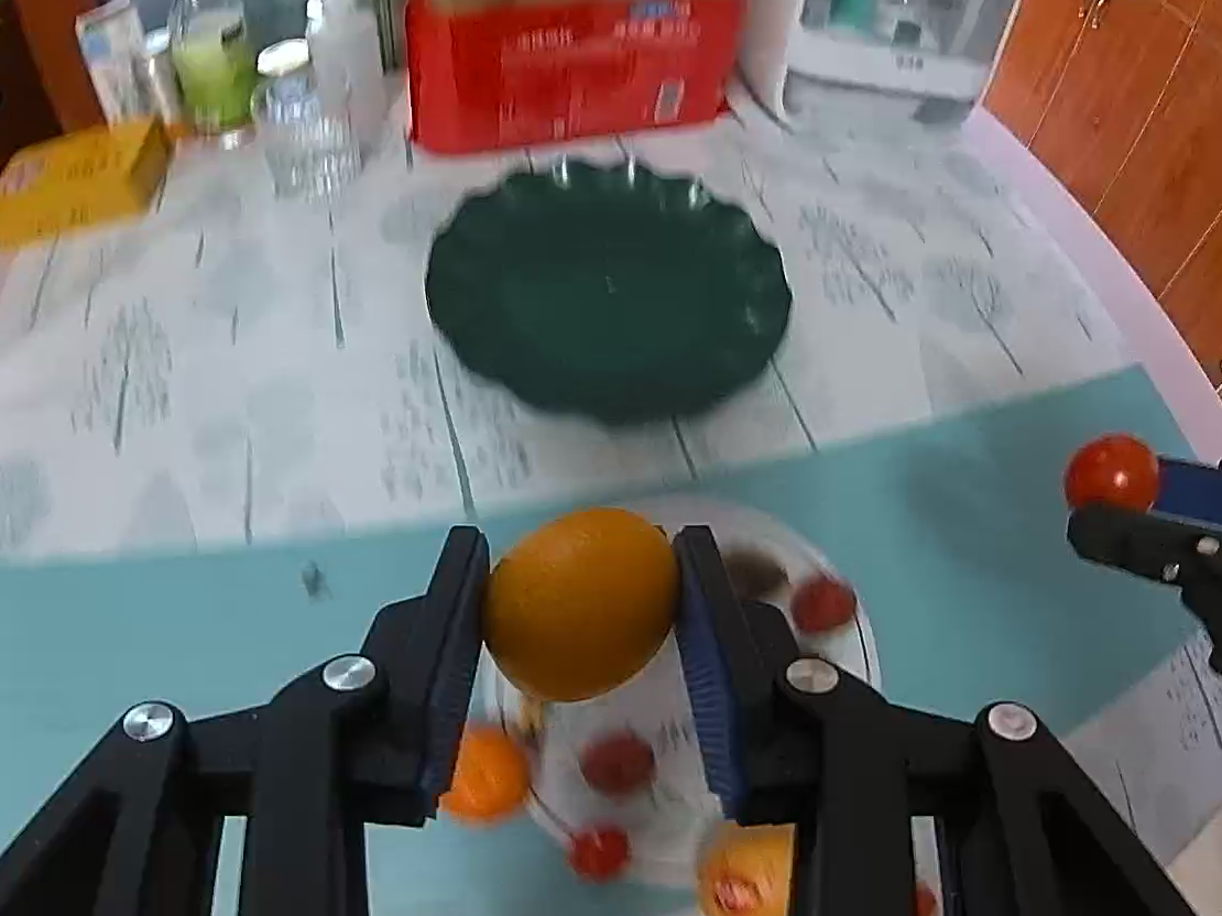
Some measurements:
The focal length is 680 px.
**distance camera the dark green scalloped plate
Give it in centimetres.**
Roughly 45.2 centimetres.

**what is distance between the dark green scalloped plate at 618,294 and the yellow box at 98,175
Give it in centimetres.**
Roughly 45.8 centimetres.

**How about the dark green scalloped plate, does it exceed 40 centimetres across? True or false?**
False.

**Estimate how far from the lens the yellow box is. Give it in centimetres.**
Roughly 46.7 centimetres.

